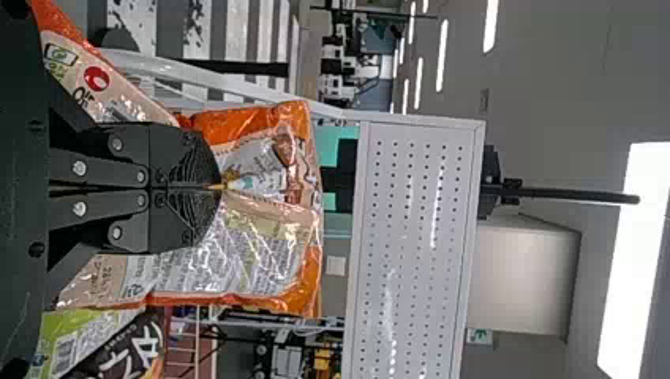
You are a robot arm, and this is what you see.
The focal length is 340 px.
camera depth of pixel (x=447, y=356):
56.4 centimetres
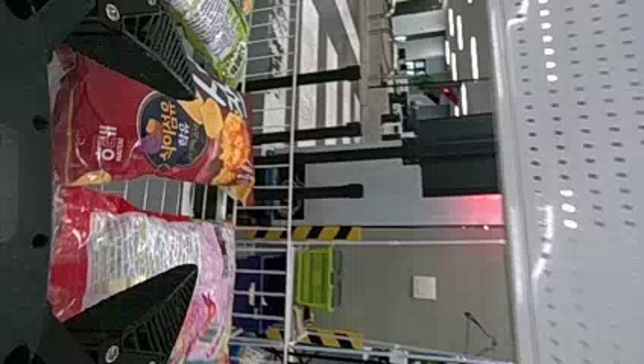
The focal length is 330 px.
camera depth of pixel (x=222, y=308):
33.4 centimetres
